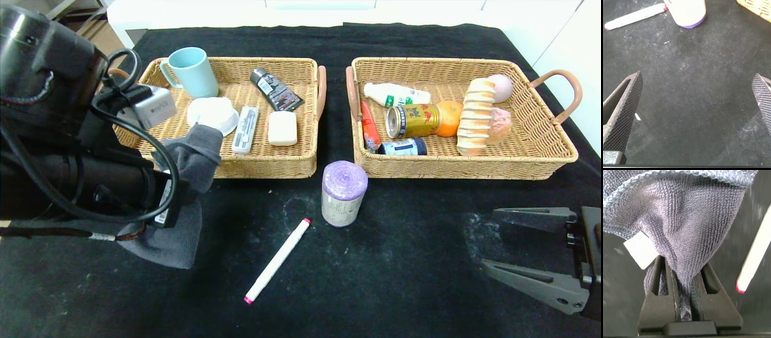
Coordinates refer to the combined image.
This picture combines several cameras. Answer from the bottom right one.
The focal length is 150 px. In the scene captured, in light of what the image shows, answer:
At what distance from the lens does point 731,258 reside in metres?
0.245

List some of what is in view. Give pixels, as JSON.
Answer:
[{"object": "white tag", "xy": [640, 250]}]

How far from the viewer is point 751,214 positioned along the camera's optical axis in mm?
231

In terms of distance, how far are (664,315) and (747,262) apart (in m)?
0.205

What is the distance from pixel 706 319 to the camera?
0.068 meters

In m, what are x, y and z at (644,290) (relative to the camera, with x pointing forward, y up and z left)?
(0.239, -0.060, 0.070)

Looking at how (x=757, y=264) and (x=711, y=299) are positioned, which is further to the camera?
(x=757, y=264)

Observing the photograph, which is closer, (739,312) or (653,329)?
(653,329)

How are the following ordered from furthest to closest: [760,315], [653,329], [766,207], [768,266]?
[760,315]
[768,266]
[766,207]
[653,329]

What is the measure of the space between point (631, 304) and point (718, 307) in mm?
208

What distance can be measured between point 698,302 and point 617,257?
0.607 ft

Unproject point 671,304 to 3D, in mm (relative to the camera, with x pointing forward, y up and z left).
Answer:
(72, -24, 8)

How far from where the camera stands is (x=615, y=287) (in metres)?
0.232

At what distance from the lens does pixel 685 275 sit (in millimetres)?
93

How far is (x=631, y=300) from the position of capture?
24.0 cm

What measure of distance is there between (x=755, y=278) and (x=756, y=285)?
1.3 centimetres

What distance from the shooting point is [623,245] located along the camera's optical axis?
21.7cm

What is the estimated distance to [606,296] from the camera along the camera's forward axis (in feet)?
0.765
